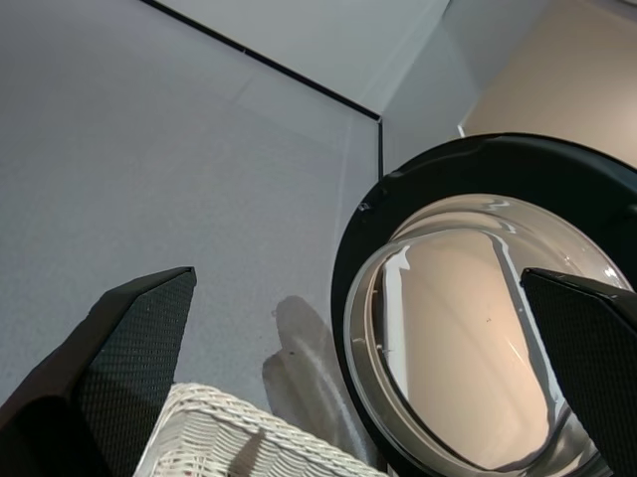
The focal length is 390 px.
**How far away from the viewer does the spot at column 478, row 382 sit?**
The spot at column 478, row 382 sits 13.8 in from the camera.

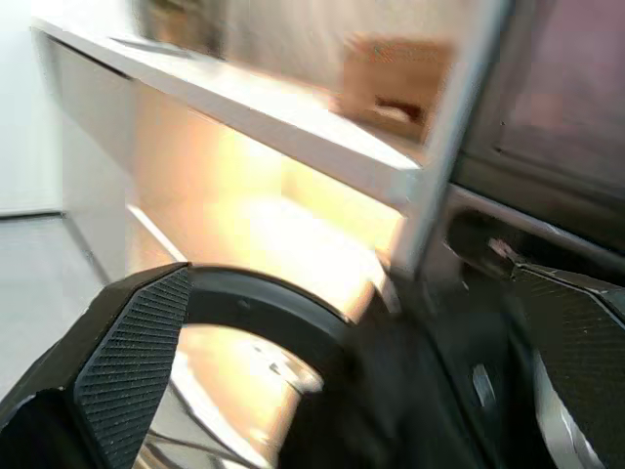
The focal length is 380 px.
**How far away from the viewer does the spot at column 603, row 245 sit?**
The spot at column 603, row 245 sits 12.1 in from the camera.

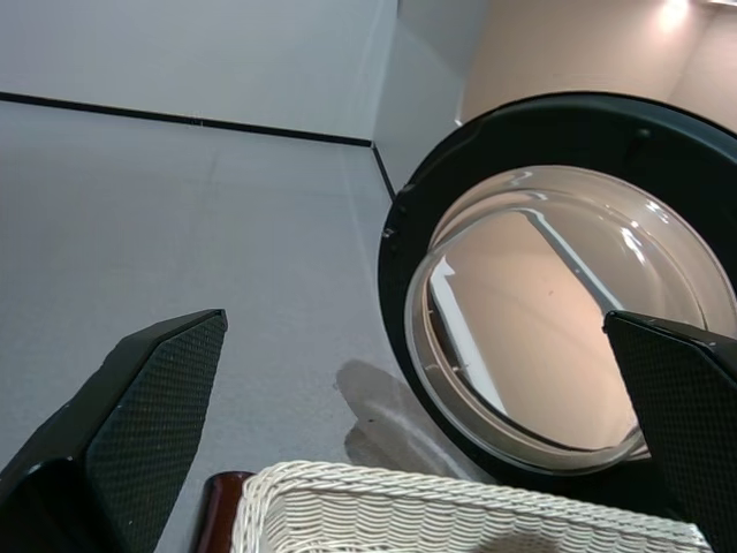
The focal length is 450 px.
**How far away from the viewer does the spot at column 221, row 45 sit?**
The spot at column 221, row 45 sits 58.1 in from the camera.

